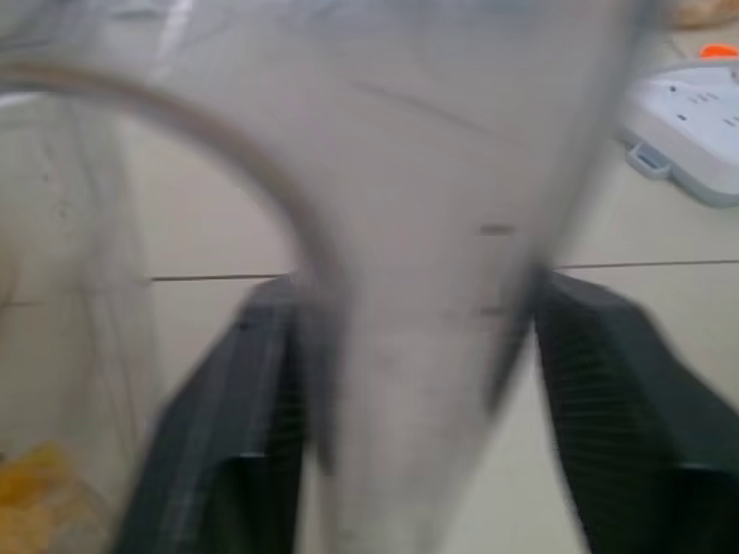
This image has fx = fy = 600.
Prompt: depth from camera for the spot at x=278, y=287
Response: Around 8.5 cm

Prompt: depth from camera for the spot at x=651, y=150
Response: Around 31.7 cm

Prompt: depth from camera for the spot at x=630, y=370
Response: Around 7.1 cm

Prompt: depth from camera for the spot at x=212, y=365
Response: Around 7.1 cm

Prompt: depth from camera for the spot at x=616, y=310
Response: Around 8.1 cm

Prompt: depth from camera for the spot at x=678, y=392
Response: Around 6.9 cm

